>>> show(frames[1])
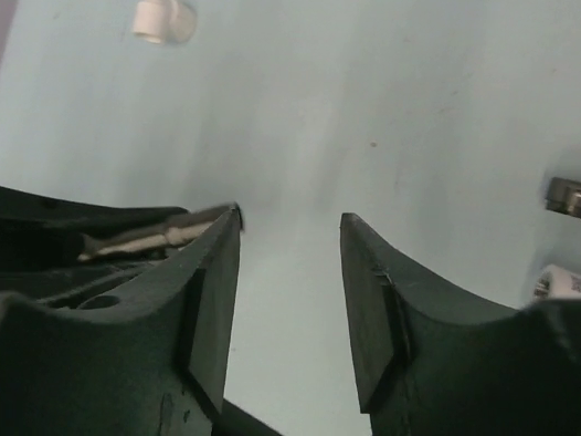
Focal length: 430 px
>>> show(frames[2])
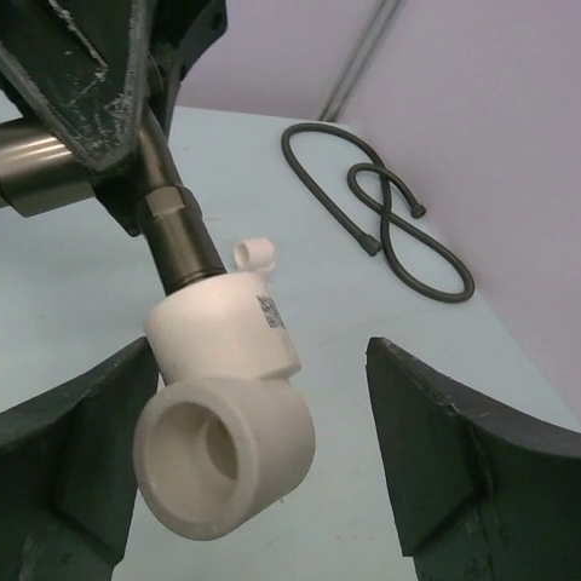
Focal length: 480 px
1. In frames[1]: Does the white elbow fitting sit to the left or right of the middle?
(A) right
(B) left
B
